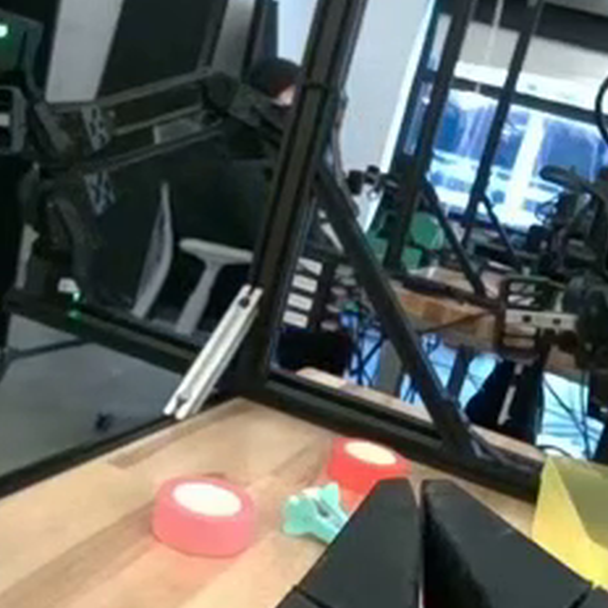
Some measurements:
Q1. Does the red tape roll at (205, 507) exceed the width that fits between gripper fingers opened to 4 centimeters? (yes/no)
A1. Yes

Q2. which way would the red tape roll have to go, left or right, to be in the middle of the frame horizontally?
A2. Right

